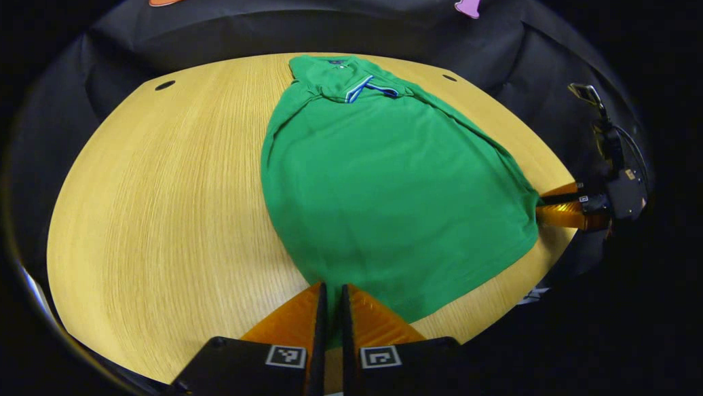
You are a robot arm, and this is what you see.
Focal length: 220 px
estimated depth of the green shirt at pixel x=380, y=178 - 19.7 centimetres
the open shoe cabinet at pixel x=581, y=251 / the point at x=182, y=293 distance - No open shoe cabinet in view
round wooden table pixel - x=161, y=227
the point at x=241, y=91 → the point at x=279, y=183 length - 24.4 centimetres
